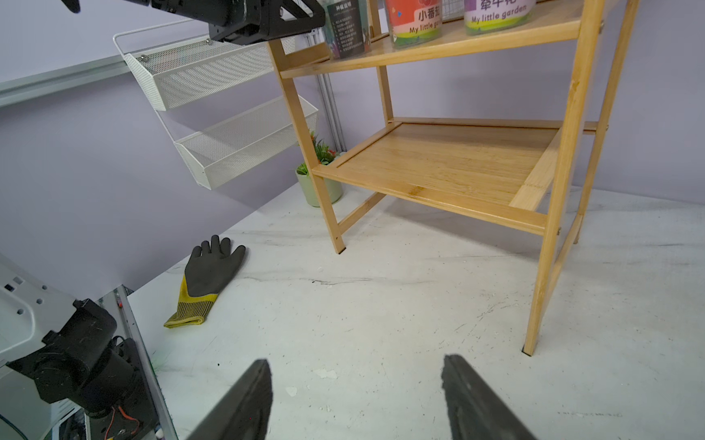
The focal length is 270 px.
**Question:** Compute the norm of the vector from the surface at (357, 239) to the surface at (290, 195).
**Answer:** About 321 millimetres.

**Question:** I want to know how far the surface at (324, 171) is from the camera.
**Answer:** About 432 millimetres.

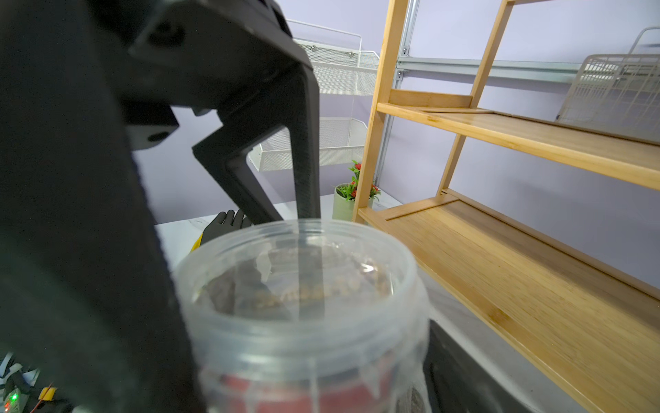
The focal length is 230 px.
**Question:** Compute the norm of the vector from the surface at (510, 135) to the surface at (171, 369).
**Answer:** About 227 millimetres.

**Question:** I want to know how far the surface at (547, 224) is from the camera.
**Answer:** About 488 millimetres.

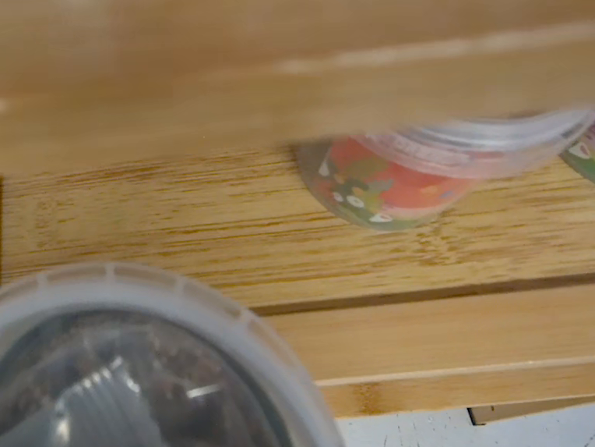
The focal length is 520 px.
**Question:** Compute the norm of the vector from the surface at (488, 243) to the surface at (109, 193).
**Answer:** About 125 millimetres.

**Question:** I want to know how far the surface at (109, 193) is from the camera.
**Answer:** About 180 millimetres.

